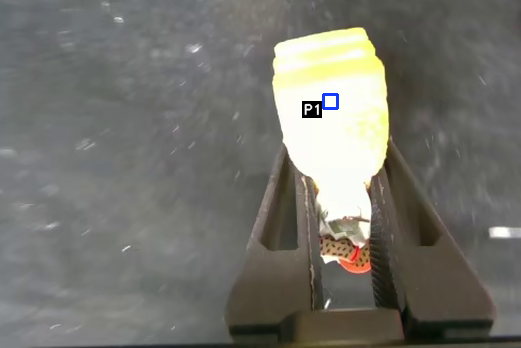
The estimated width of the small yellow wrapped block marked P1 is 1.0 in.
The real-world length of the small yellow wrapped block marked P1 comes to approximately 1.9 in.
